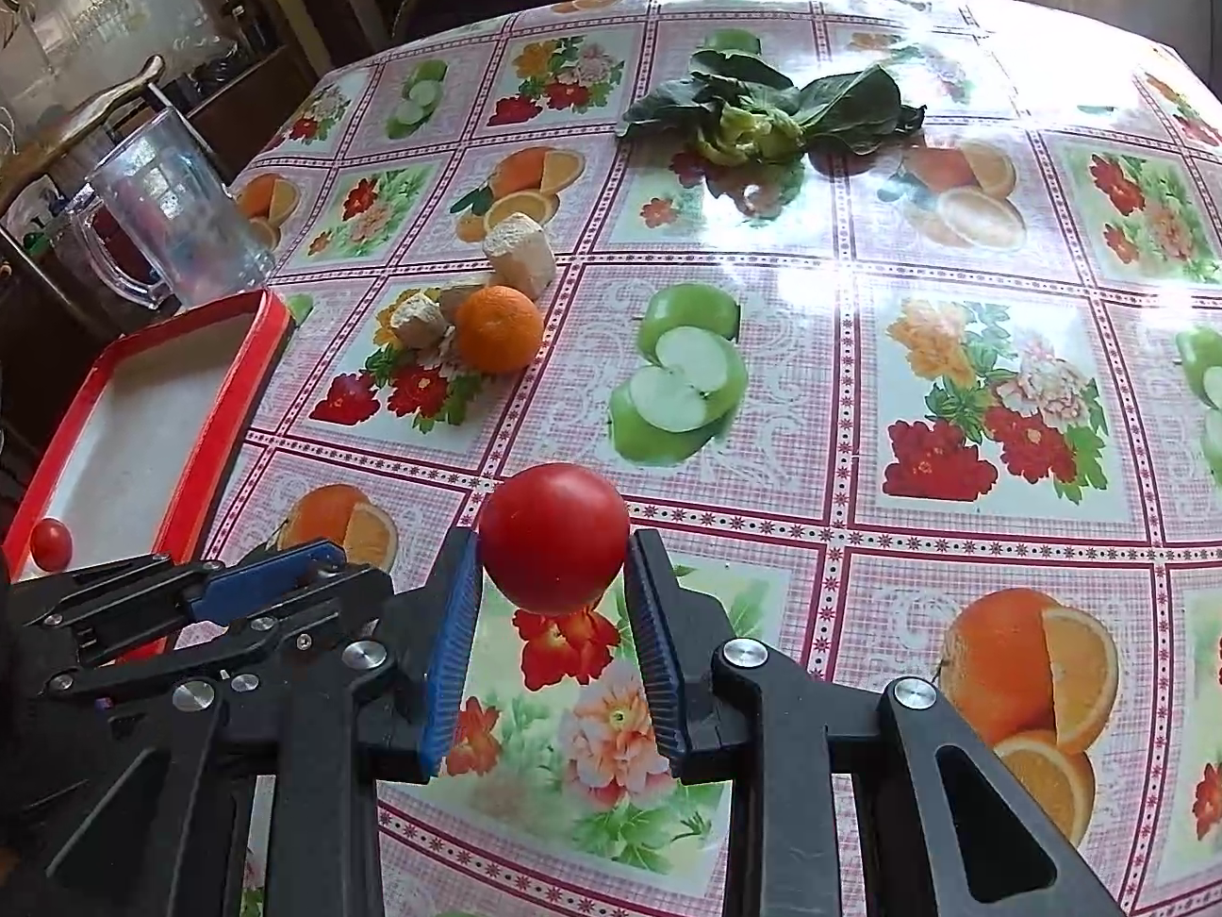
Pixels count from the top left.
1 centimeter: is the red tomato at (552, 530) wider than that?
Yes.
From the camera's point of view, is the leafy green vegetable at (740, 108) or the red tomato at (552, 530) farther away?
The leafy green vegetable.
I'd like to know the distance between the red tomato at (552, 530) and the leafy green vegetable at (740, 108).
~24.6 centimeters.
